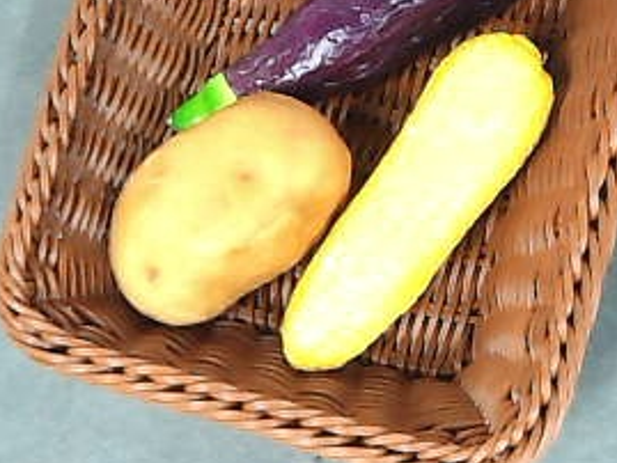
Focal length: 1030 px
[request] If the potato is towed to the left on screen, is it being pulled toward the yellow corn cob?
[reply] No.
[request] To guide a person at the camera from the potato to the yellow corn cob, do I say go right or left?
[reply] Right.
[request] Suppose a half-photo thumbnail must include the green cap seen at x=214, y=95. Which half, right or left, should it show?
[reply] Left.
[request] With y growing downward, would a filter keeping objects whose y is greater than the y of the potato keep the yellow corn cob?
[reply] No.
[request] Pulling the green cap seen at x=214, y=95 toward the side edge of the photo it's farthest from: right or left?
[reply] Right.
